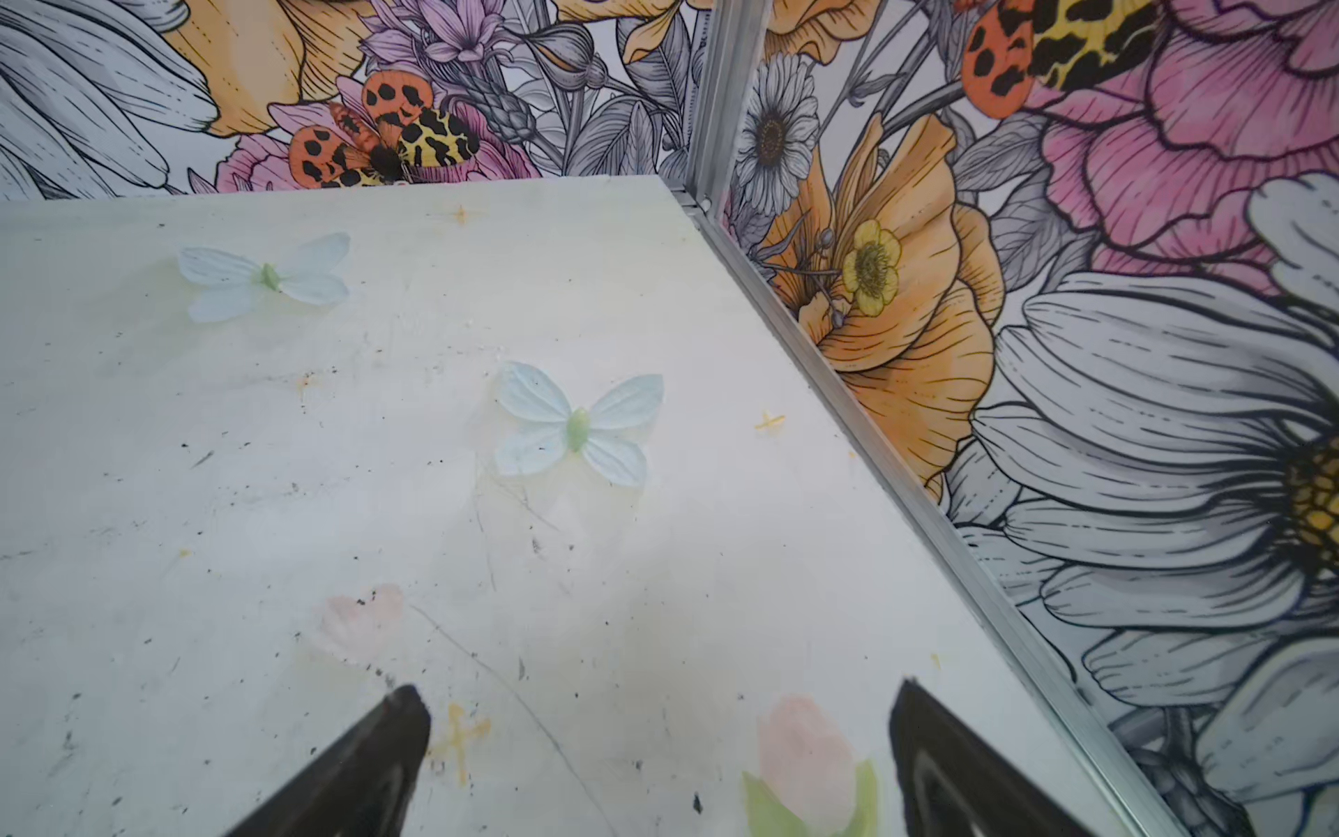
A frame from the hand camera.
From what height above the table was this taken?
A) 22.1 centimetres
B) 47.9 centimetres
A) 22.1 centimetres
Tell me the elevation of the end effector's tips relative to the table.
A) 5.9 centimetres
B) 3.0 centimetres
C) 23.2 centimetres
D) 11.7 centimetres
D) 11.7 centimetres
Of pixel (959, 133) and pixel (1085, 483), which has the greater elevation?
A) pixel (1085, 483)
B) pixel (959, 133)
B) pixel (959, 133)
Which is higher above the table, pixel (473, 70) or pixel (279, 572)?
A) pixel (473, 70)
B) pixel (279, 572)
A) pixel (473, 70)
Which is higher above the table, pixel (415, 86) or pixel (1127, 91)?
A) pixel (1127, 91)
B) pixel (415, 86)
A) pixel (1127, 91)
